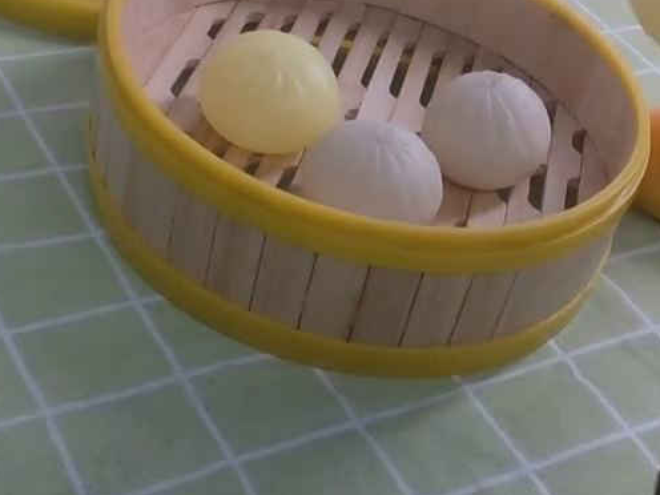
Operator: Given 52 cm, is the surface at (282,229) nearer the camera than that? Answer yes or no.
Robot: yes
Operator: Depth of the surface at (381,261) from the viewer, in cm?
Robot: around 39.6 cm
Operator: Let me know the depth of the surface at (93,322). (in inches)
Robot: around 16.5 in
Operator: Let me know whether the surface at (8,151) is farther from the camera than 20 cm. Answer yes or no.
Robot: yes
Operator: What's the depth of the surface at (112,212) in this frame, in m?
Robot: around 0.447 m
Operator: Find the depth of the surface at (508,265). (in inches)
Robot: around 16.2 in
